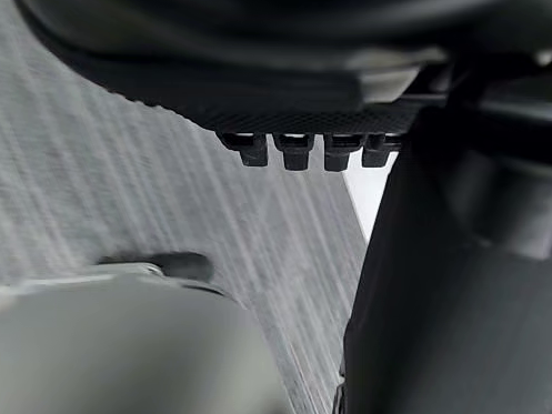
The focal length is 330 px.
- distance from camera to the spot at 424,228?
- 50 millimeters
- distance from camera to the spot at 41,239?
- 558 millimeters
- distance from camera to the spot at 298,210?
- 712 millimeters
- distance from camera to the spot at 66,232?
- 569 millimeters
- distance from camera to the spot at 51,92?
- 571 millimeters
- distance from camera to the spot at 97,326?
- 147 millimeters
